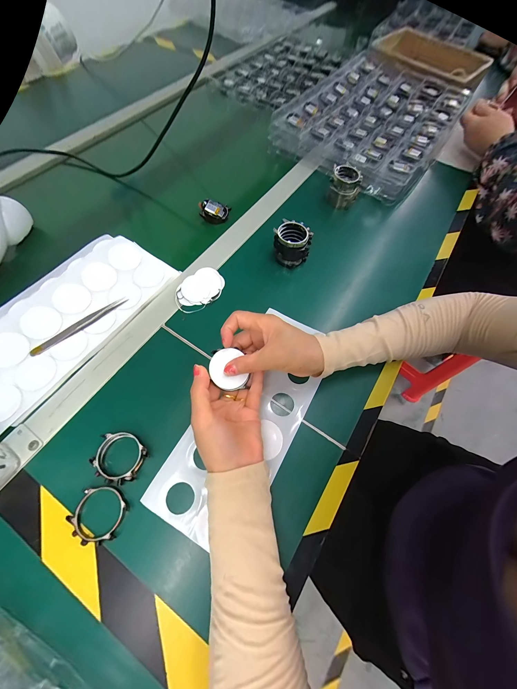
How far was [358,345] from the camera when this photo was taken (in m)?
0.263

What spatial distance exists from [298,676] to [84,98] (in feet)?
4.565

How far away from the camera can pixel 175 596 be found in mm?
223

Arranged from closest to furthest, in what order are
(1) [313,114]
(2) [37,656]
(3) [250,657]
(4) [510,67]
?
(3) [250,657] < (2) [37,656] < (1) [313,114] < (4) [510,67]

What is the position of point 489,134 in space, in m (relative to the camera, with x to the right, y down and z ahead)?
(0.542, -0.492, 0.573)

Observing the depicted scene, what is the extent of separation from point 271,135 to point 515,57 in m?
1.149

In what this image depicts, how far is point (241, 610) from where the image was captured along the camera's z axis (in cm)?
18.0

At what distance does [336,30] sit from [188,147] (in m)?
1.215

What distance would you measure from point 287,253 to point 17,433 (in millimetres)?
406

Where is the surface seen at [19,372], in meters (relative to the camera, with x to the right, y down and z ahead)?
(-0.288, 0.033, 0.294)

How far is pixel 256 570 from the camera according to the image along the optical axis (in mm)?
191

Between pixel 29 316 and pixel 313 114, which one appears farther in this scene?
pixel 313 114

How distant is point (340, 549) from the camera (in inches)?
16.22

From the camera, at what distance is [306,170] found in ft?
1.680

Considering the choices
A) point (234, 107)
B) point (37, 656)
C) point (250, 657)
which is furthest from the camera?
point (234, 107)

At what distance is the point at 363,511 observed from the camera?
0.439m

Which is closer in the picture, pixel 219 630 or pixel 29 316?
pixel 219 630

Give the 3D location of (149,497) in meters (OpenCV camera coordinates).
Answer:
(-0.112, 0.158, 0.252)

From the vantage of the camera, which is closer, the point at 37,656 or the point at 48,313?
the point at 37,656

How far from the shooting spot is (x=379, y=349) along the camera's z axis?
0.273 metres

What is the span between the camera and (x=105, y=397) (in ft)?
0.992

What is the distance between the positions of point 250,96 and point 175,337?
2.366 feet

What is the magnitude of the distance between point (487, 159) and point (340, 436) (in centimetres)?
62.6
